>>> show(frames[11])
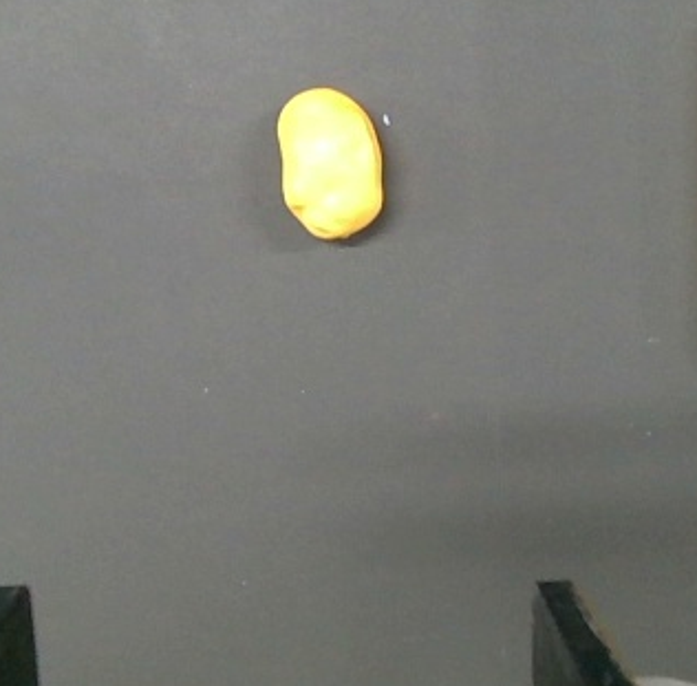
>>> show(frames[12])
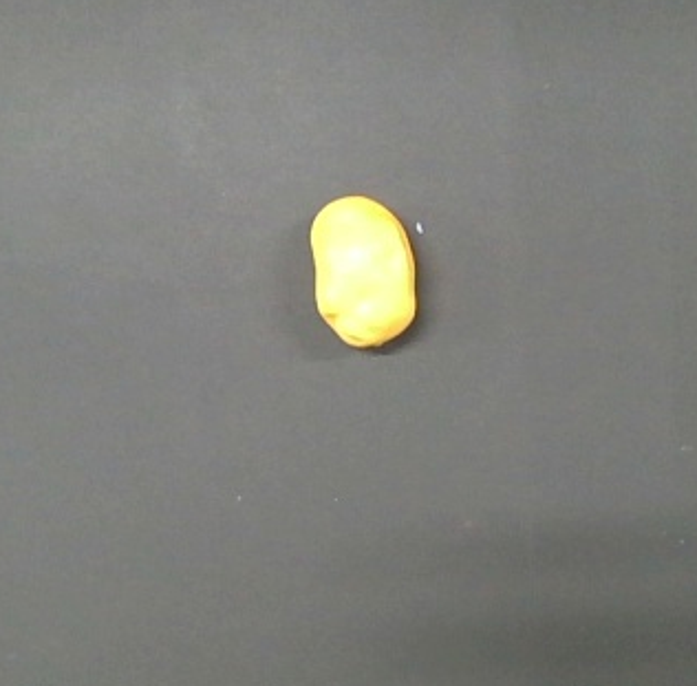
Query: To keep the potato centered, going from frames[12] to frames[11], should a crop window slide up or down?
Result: Up.
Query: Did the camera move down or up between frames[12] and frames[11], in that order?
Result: Down.
